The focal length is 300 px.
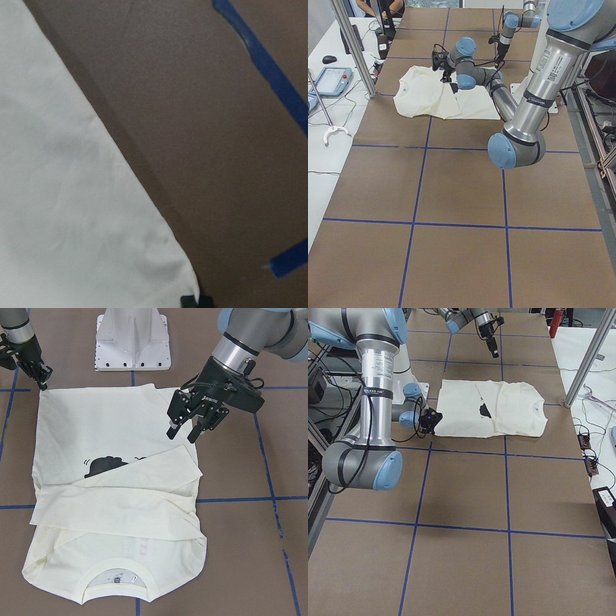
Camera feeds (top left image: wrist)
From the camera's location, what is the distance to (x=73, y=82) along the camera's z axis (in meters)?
0.190

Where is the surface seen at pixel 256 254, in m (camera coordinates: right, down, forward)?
(0.055, 0.053, 0.155)

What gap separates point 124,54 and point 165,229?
10.9 cm

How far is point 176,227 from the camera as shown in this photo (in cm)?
16.6

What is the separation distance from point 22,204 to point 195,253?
0.359 ft

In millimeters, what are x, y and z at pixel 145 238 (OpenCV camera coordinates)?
(-4, 47, 167)

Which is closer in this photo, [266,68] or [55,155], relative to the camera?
[266,68]

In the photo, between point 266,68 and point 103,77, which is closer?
point 266,68

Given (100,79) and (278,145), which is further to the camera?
(100,79)

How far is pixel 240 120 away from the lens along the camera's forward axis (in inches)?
6.50

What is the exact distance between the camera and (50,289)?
0.177 meters

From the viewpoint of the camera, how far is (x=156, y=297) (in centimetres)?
16.3

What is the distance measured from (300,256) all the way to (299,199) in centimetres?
2.9

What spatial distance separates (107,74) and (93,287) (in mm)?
127

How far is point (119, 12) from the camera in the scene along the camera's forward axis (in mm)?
190

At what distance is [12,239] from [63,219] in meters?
0.035

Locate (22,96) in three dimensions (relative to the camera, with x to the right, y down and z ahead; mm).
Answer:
(-84, -37, 197)

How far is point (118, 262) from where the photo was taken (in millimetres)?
169

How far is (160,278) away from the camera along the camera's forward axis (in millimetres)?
164

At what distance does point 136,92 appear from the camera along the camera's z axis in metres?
0.181

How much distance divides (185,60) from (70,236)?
124 mm
